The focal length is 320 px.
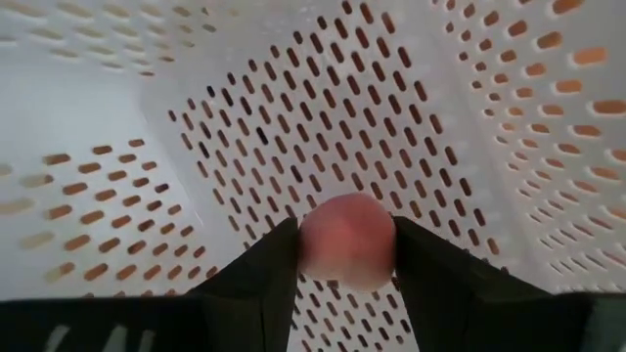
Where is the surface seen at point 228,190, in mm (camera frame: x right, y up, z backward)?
(-42, -6, -145)

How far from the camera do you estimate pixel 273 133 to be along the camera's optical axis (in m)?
0.14

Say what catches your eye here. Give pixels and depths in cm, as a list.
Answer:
- white tupperware [147,127]: 14.1 cm

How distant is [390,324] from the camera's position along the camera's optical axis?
14.8cm

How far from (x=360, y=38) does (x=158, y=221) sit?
11.1 cm

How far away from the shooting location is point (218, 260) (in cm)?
15.0

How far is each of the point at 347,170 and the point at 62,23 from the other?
10.3cm

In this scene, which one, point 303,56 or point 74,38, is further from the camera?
point 303,56

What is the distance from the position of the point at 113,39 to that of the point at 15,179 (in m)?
0.05

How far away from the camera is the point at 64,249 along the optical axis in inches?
3.76

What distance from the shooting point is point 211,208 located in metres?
0.15

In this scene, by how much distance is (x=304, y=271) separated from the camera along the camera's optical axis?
9.8 cm

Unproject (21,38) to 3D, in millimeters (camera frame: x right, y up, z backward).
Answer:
(-78, 36, -82)

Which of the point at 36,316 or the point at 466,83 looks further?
the point at 466,83

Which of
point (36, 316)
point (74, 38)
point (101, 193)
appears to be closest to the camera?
point (36, 316)

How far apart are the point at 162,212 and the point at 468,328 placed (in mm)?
121

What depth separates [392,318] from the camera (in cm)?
14.6

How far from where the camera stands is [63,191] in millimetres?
102
